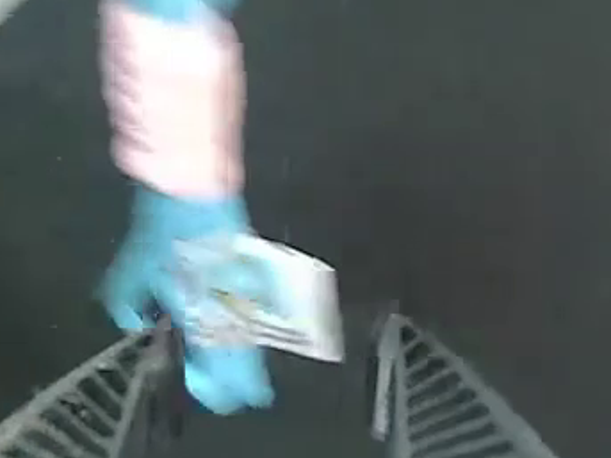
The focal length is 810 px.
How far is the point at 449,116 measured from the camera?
0.31m

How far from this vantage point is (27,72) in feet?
0.91

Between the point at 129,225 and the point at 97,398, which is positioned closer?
the point at 97,398

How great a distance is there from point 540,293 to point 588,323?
0.063ft

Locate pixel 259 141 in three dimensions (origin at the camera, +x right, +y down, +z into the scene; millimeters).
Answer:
(-17, -31, 288)

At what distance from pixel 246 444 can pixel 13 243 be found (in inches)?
3.85

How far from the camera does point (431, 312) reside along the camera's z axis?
28.0 centimetres

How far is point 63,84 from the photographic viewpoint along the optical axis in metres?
0.28

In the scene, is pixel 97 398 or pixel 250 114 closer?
pixel 97 398

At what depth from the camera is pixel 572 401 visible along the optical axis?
0.28m

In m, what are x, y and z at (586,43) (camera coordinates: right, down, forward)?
(0.114, -0.076, 0.337)

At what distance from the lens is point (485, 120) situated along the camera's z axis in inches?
12.30

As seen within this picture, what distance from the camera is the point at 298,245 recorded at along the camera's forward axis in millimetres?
278

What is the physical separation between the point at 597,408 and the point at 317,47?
161 millimetres

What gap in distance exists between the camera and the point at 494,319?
284mm

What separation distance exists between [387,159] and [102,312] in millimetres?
116

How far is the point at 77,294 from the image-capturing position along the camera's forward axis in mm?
253

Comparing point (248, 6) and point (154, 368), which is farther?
point (248, 6)

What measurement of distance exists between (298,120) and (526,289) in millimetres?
100

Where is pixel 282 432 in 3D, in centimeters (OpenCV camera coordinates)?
(-0.7, 6.3, 25.3)

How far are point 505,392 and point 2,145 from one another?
7.36 inches
